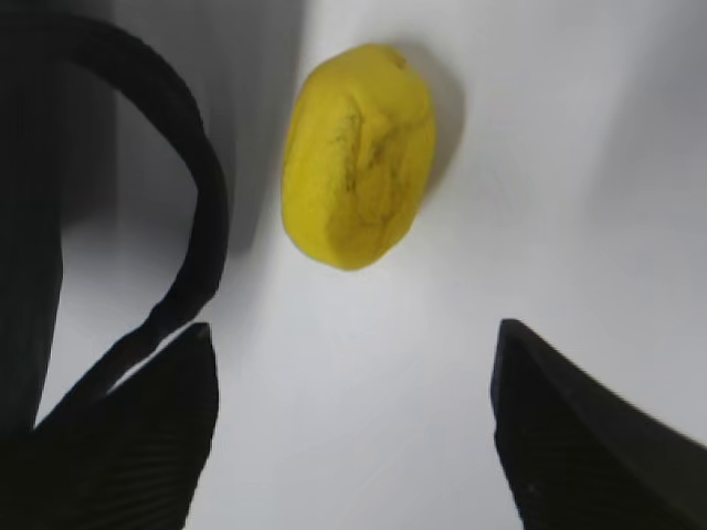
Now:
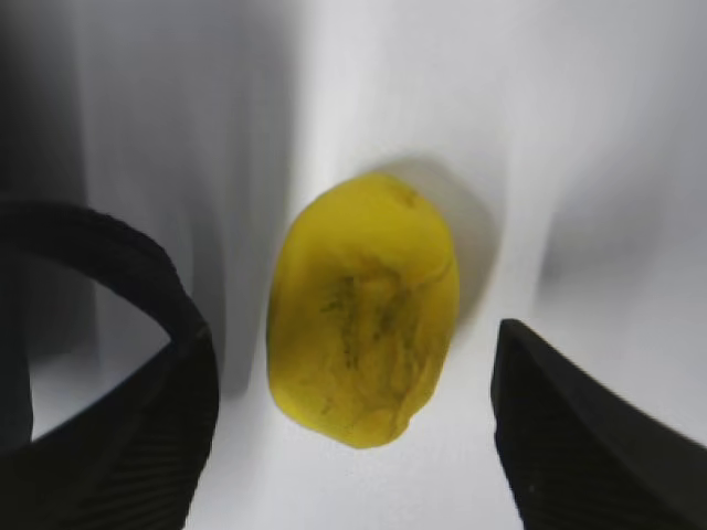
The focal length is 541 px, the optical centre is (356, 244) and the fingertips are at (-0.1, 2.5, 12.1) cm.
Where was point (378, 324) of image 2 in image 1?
[372, 155]
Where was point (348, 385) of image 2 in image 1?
[346, 205]
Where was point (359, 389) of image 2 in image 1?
[355, 208]
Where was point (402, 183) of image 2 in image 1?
[395, 51]
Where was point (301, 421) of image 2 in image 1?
[304, 247]
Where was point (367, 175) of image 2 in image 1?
[366, 44]
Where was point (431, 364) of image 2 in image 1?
[410, 197]
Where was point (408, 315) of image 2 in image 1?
[395, 150]
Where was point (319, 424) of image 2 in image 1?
[321, 242]
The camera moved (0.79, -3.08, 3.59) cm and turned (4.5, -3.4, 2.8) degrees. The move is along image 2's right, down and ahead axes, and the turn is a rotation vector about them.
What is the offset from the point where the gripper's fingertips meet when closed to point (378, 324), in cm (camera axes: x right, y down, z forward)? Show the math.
Match in image 1: (372, 155)
Lens distortion: small
Without the rotation = (372, 155) rotated by (-4.5, 3.4, -2.8) degrees = (401, 196)
Parallax in y = 196 − 324 = -128 px
Pixels from centre = 196 − 244 = -48 px
Depth = (focal length × move down − pixels from centre × move ahead) ÷ parallax = (541 × (-3.08) − (-48) × 3.59) ÷ (-128) = (-1666.28 − (-172.32)) ÷ (-128) = -1493.96 ÷ (-128) = 11.7 cm
Right of the camera = (x − centre x) × depth ÷ focal length = (378 − 356) × 11.7 ÷ 541 = 0.5 cm
Down from the camera = (y − centre y) × depth ÷ focal length = (324 − 244) × 11.7 ÷ 541 = 1.7 cm
From the fingertips = (right, down, depth) − fingertips = (0.5, 1.7, 11.7) − (-0.1, 2.5, 12.1) = (0.6, -0.8, -0.4) cm
If I closed now, would that point be between the fingertips? yes
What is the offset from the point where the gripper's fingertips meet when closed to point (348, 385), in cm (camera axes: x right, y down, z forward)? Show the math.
Match in image 1: (346, 205)
Lens distortion: small
Without the rotation = (346, 205) rotated by (-4.5, 3.4, -2.8) degrees = (377, 247)
Parallax in y = 247 − 385 = -138 px
Pixels from centre = 247 − 244 = 3 px
Depth = (focal length × move down − pixels from centre × move ahead) ÷ parallax = (541 × (-3.08) − 3 × 3.59) ÷ (-138) = (-1666.28 − 10.77) ÷ (-138) = -1677.05 ÷ (-138) = 12.2 cm
Right of the camera = (x − centre x) × depth ÷ focal length = (348 − 356) × 12.2 ÷ 541 = -0.2 cm
Down from the camera = (y − centre y) × depth ÷ focal length = (385 − 244) × 12.2 ÷ 541 = 3.2 cm
From the fingertips = (right, down, depth) − fingertips = (-0.2, 3.2, 12.2) − (-0.1, 2.5, 12.1) = (-0.1, 0.7, 0.1) cm
If I closed now, would that point be between the fingertips? yes
